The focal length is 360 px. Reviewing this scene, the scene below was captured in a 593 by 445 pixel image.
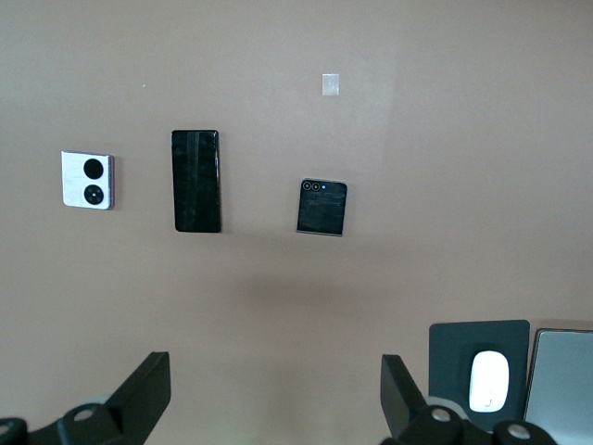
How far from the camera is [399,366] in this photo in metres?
0.14

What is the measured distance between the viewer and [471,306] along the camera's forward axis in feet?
1.89

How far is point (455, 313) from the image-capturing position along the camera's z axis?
1.906ft

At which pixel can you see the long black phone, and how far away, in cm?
(195, 181), 55.2 cm

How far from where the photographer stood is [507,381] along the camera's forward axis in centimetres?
58.3

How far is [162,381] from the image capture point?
0.472 feet

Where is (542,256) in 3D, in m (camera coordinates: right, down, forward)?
(0.380, 0.047, 0.556)

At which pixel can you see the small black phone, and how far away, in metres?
(321, 207), 0.555 metres

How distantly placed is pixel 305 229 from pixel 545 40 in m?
0.43

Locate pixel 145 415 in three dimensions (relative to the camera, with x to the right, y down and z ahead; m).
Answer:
(-0.055, 0.068, 0.128)

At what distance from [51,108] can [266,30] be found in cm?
34.8

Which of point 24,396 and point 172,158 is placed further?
point 24,396

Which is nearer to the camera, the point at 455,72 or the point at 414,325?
the point at 455,72

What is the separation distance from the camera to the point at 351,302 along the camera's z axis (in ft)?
1.92

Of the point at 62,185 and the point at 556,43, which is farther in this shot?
the point at 62,185

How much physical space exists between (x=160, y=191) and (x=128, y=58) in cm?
19.9

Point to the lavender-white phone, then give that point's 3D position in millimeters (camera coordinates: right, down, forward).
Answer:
(88, 179), at (-328, -73, 554)

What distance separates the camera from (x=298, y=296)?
23.08 inches

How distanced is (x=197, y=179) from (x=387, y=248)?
314 millimetres

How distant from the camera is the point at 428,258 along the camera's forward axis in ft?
1.85
